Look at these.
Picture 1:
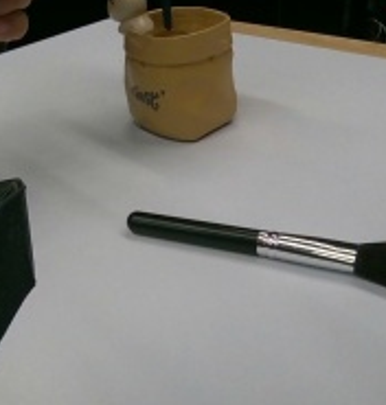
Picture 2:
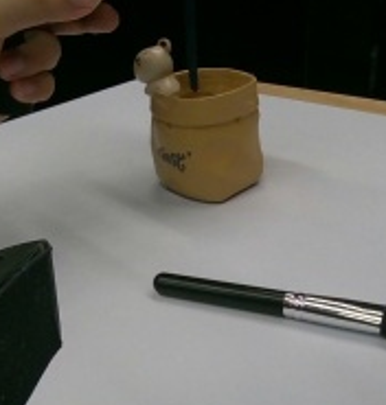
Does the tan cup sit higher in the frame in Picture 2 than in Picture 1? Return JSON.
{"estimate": "no"}

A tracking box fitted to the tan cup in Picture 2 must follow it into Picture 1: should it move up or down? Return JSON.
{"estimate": "up"}

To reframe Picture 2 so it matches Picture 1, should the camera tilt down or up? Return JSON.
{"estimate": "down"}

